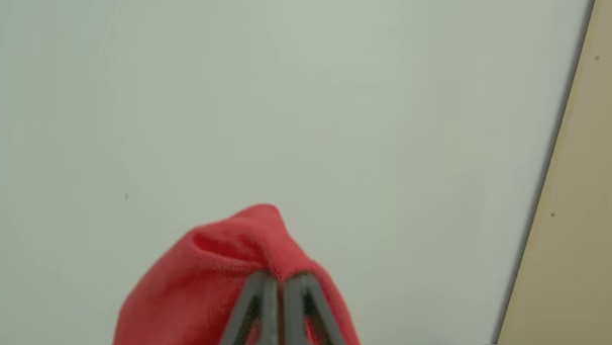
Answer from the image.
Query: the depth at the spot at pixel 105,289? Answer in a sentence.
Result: Looking through the camera, the spot at pixel 105,289 is about 23.6 in away.
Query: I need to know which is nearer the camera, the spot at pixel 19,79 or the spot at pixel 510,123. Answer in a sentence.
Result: In the depth comparison of the spot at pixel 19,79 and the spot at pixel 510,123, the closer one is the spot at pixel 19,79.
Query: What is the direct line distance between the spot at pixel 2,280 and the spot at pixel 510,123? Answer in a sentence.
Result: Between the spot at pixel 2,280 and the spot at pixel 510,123, the distance is 52.3 in.
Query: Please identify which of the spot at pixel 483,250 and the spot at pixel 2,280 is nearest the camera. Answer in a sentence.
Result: Out of the spot at pixel 483,250 and the spot at pixel 2,280, closest to the camera is the spot at pixel 2,280.
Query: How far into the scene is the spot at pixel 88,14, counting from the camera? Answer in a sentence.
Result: In this image, the depth of the spot at pixel 88,14 is roughly 21.8 in.
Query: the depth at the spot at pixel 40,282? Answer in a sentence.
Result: Measured from the camera, the spot at pixel 40,282 is 21.2 in away.
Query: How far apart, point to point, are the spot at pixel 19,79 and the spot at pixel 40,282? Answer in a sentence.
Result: Taking depth into account, the spot at pixel 19,79 and the spot at pixel 40,282 are 8.9 in apart.
